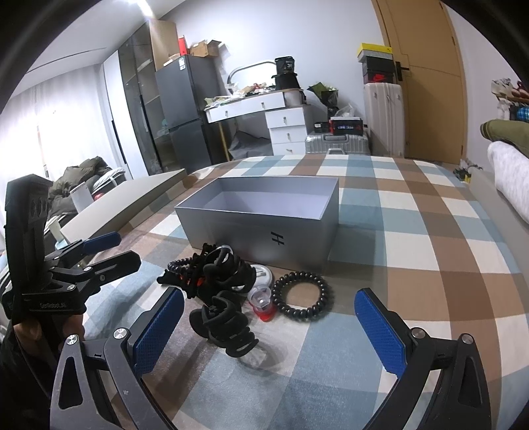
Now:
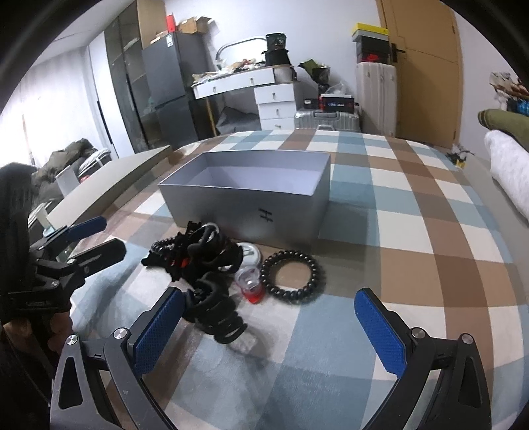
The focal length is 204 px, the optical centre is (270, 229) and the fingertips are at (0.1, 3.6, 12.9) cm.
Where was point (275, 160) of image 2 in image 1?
[286, 185]
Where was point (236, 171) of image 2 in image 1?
[249, 196]
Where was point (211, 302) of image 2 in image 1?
[225, 318]
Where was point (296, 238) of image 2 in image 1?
[306, 261]
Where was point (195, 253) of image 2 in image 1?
[211, 273]
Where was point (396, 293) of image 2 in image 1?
[403, 310]
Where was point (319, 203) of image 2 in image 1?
[329, 227]
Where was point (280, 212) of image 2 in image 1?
[291, 235]
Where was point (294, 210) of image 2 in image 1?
[305, 234]
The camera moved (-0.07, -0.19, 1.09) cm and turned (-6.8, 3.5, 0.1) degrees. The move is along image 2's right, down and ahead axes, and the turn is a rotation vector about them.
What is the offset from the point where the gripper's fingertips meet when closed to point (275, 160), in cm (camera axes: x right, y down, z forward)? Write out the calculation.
Match in image 1: (286, 185)
Lens distortion: small
Corrected for the turn = (286, 185) rotated by (6.8, -3.5, -0.1) degrees = (274, 159)
Parallax in x = 274 - 275 = -1 px, too small to triangulate
Depth by eye ≈ 23.9 cm
Right of the camera ≈ 0.6 cm
Down from the camera ≈ -8.5 cm
Offset = (right, down, depth) - fingertips = (0.6, -8.5, 23.9) - (0.1, 3.6, 12.9) = (0.5, -12.1, 11.0) cm
Would the fingertips close on that exact spot? no
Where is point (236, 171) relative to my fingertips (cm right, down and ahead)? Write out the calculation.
Match in image 1: (249, 196)
Lens distortion: small
Corrected for the turn = (249, 196) rotated by (6.8, -3.5, -0.1) degrees = (235, 170)
Parallax in x = 235 - 236 = -1 px, too small to triangulate
Depth by eye ≈ 26.7 cm
Right of the camera ≈ -4.7 cm
Down from the camera ≈ -8.0 cm
Offset = (right, down, depth) - fingertips = (-4.7, -8.0, 26.7) - (0.1, 3.6, 12.9) = (-4.8, -11.6, 13.8) cm
Would the fingertips close on that exact spot? no
